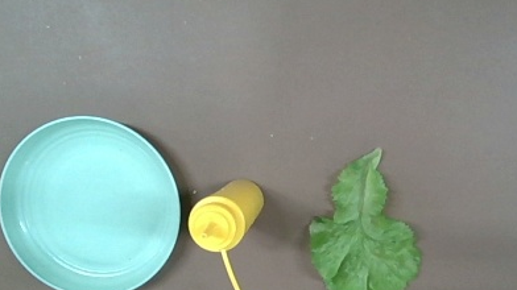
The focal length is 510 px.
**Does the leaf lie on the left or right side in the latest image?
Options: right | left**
right

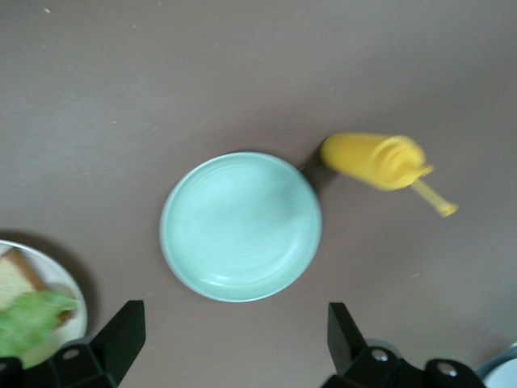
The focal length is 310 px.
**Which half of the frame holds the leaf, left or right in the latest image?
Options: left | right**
left

